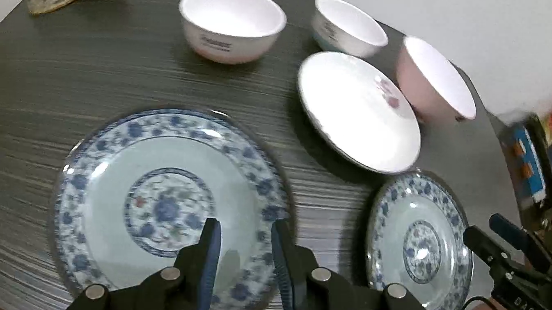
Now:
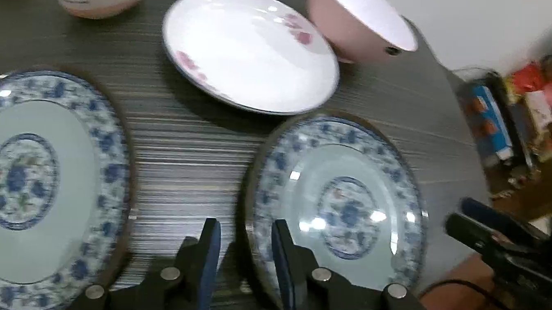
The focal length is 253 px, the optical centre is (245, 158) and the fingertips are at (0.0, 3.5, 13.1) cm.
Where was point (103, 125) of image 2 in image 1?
[259, 171]
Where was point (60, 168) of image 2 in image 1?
[216, 204]
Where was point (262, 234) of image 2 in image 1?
[373, 263]
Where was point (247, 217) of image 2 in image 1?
[368, 250]
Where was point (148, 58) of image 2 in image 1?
[273, 110]
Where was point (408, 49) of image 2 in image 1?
[471, 117]
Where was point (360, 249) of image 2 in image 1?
[428, 276]
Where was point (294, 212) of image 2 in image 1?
[390, 247]
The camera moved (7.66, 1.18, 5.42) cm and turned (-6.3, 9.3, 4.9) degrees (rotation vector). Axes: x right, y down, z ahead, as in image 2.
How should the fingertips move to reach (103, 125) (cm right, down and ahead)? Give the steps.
Same point in image 1: (259, 171)
Lens distortion: too large to triangulate
Depth by eye ≈ 15.4 cm
Right of the camera ≈ -9.8 cm
Down from the camera ≈ -2.3 cm
Offset = (right, down, depth) − fingertips = (-9.8, -2.3, 15.4) − (0.0, 3.5, 13.1) = (-9.8, -5.8, 2.3) cm
Between the fingers? no
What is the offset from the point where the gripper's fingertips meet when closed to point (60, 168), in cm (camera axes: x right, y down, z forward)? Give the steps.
Same point in image 1: (216, 204)
Lens distortion: too large to triangulate
Depth by eye ≈ 14.1 cm
Right of the camera ≈ -12.8 cm
Down from the camera ≈ 0.7 cm
Offset = (right, down, depth) − fingertips = (-12.8, 0.7, 14.1) − (0.0, 3.5, 13.1) = (-12.8, -2.8, 1.0) cm
Between the fingers? no
